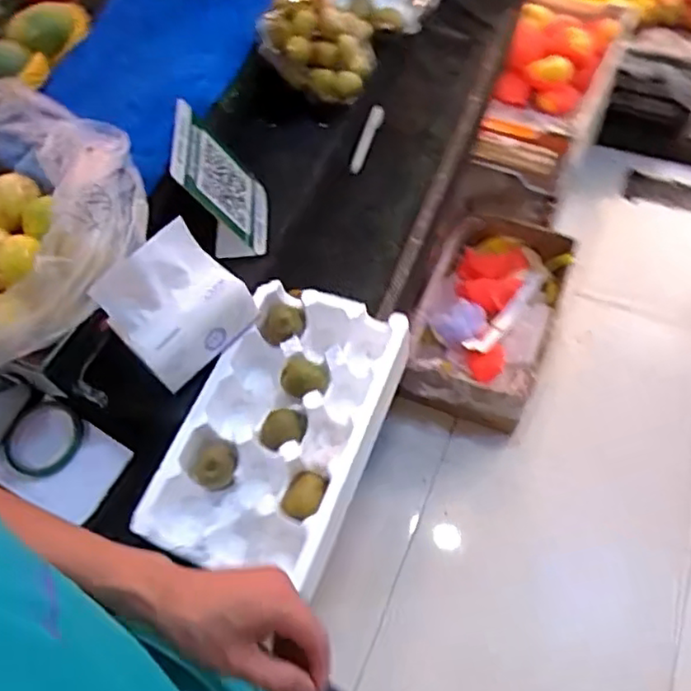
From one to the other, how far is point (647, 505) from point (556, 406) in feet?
0.99

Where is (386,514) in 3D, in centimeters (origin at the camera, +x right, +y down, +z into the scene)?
(10.0, 41.6, 161.0)

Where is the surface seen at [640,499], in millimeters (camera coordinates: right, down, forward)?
(666, 348, 1482)

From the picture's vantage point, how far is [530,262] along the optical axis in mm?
1725

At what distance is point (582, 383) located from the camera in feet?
5.32

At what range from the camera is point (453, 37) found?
1096mm

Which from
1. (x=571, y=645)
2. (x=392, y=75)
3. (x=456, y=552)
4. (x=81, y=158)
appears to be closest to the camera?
(x=81, y=158)

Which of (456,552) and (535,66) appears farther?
(535,66)

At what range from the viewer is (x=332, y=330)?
792 millimetres

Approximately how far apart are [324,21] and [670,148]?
1.69m

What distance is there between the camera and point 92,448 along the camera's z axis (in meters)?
0.79

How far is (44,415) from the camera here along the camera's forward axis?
2.607 ft

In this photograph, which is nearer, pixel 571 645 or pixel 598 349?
pixel 571 645

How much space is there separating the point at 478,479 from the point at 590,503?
0.853 feet

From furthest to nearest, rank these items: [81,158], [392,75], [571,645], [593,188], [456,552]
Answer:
[593,188], [456,552], [571,645], [392,75], [81,158]

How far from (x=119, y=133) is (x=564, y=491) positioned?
124.4 cm

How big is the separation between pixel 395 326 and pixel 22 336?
389 mm

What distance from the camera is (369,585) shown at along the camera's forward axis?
1.53 m

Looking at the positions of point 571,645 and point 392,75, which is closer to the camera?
point 392,75

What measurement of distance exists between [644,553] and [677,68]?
1336 millimetres

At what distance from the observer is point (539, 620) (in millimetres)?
1406

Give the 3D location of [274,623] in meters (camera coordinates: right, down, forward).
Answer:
(-0.048, 0.188, 0.444)

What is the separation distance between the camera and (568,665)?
132.9 centimetres
